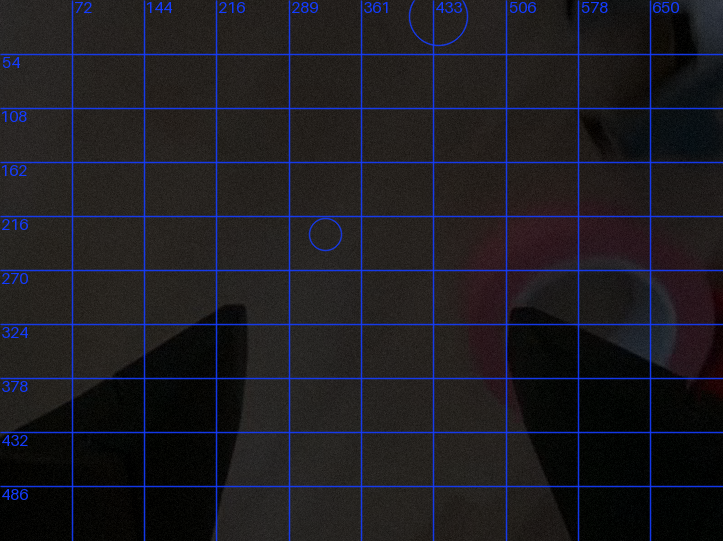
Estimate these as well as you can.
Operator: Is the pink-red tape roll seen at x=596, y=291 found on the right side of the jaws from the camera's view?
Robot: yes
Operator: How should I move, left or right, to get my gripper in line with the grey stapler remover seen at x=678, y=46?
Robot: right
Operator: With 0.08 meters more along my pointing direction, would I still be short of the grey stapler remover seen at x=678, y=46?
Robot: no
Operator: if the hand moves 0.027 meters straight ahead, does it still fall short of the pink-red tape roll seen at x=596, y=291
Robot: yes
